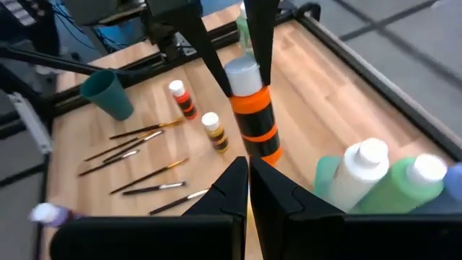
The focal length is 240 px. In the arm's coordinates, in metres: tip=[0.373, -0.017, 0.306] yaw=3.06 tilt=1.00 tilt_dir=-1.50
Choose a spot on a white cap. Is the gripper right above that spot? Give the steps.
White cap: pixel (241, 68)
Where the gripper would land: (284, 258)
Gap right in the image ≈ -0.006 m
Gap up in the image ≈ 0.086 m
Image right, in the arm's axes = (cos(yaw), sin(yaw)) = (cos(3.06), sin(3.06)) = (-0.997, 0.082)
Image up, in the arm's axes = (-sin(yaw), cos(yaw)) = (-0.082, -0.997)
Move = gap right × image right + gap up × image up = -0.006 × (-0.997, 0.082) + 0.086 × (-0.082, -0.997) = (-0.001, -0.086) m
Target = tip + move = (0.373, -0.017) + (-0.001, -0.086) = (0.372, -0.103) m
Distance to move = √((-0.001)² + (-0.086)²) = 0.086 m
Lined up (within 0.02 m)? 0.086 ≥ 0.02, so no
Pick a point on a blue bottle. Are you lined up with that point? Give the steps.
Blue bottle: pixel (446, 204)
Where the gripper would land: (284, 258)
Gap right in the image ≈ 0.187 m
Gap up in the image ≈ 0.035 m
Image right, in the arm's axes = (cos(yaw), sin(yaw)) = (cos(3.06), sin(3.06)) = (-0.997, 0.082)
Image up, in the arm's axes = (-sin(yaw), cos(yaw)) = (-0.082, -0.997)
Move = gap right × image right + gap up × image up = 0.187 × (-0.997, 0.082) + 0.035 × (-0.082, -0.997) = (-0.189, -0.020) m
Target = tip + move = (0.373, -0.017) + (-0.189, -0.020) = (0.184, -0.037) m
Distance to move = √((-0.189)² + (-0.020)²) = 0.190 m
Lined up (within 0.02 m)? 0.190 ≥ 0.02, so no
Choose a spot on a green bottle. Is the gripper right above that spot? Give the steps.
Green bottle: pixel (411, 185)
Where the gripper would land: (284, 258)
Gap right in the image ≈ 0.148 m
Gap up in the image ≈ 0.049 m
Image right, in the arm's axes = (cos(yaw), sin(yaw)) = (cos(3.06), sin(3.06)) = (-0.997, 0.082)
Image up, in the arm's axes = (-sin(yaw), cos(yaw)) = (-0.082, -0.997)
Move = gap right × image right + gap up × image up = 0.148 × (-0.997, 0.082) + 0.049 × (-0.082, -0.997) = (-0.152, -0.037) m
Target = tip + move = (0.373, -0.017) + (-0.152, -0.037) = (0.221, -0.054) m
Distance to move = √((-0.152)² + (-0.037)²) = 0.156 m
Lined up (within 0.02 m)? 0.156 ≥ 0.02, so no
